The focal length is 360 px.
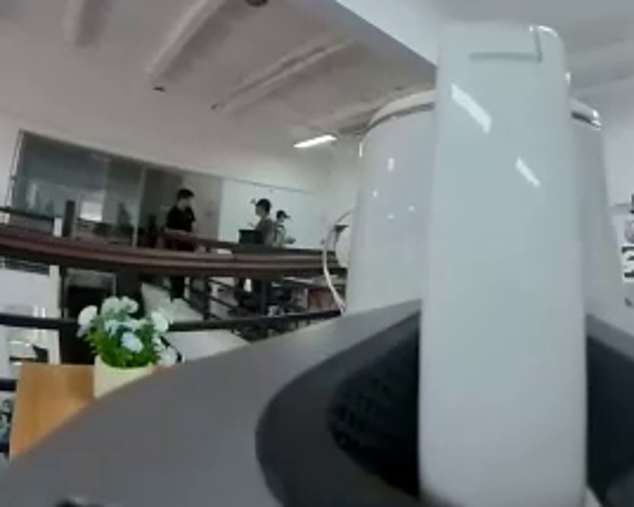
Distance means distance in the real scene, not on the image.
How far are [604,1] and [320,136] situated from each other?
5.382 m

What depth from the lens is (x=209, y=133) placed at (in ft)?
22.236

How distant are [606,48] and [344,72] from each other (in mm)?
3904

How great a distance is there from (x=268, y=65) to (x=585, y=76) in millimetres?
5003

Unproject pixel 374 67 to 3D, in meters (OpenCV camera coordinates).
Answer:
(0.680, -2.641, 4.769)

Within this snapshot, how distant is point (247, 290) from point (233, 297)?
1.084 ft

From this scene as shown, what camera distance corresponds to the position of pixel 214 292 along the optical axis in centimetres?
500.7

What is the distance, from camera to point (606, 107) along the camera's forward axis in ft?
12.003

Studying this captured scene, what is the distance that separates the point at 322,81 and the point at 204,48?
74.43 inches

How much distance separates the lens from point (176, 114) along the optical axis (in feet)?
20.986

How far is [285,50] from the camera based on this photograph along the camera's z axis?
4903mm

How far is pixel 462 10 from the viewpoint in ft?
7.258

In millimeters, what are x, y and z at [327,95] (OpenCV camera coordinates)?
(45, -2656, 6026)

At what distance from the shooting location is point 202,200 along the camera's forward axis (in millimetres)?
6868

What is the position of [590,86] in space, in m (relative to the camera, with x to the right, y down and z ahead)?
(3.956, -2.349, 3.836)

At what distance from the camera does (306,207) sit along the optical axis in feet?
22.940

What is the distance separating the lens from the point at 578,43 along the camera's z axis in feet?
9.964
